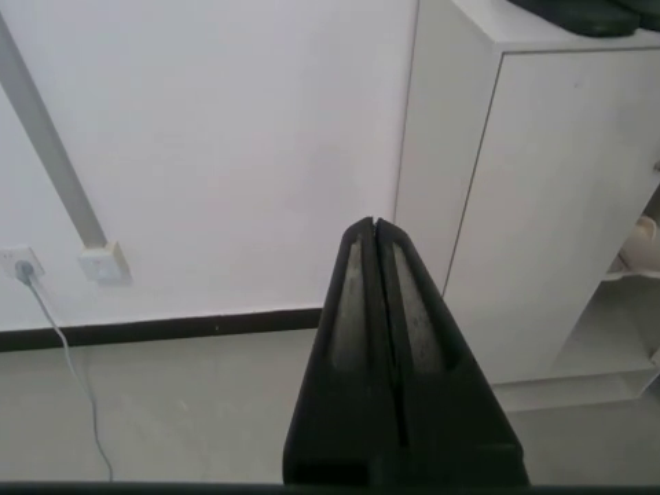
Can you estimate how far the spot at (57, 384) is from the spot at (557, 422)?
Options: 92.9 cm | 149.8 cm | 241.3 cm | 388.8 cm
92.9 cm
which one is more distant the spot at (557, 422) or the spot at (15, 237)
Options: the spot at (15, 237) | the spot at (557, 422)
the spot at (557, 422)
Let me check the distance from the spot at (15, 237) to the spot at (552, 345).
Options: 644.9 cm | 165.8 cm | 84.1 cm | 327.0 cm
84.1 cm
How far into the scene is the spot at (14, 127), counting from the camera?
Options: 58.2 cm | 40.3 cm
58.2 cm
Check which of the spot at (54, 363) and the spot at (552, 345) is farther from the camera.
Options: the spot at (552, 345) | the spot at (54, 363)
the spot at (54, 363)
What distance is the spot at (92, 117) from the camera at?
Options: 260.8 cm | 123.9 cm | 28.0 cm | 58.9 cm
58.9 cm
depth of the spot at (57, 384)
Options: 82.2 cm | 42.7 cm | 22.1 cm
82.2 cm
